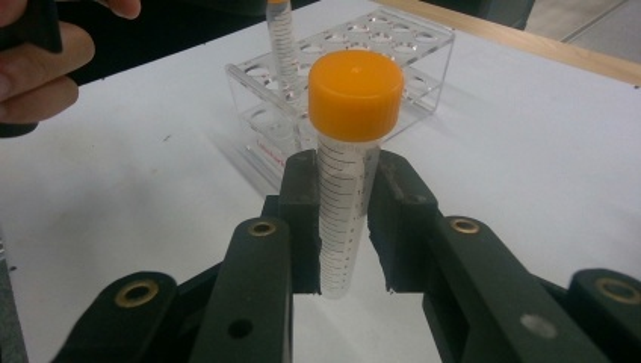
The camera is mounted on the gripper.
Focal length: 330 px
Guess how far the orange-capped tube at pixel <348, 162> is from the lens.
76 mm

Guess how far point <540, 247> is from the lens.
203 mm

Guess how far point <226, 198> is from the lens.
241 mm

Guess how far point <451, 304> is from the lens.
70 mm

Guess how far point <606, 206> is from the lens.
220 mm

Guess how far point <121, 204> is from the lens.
242 mm

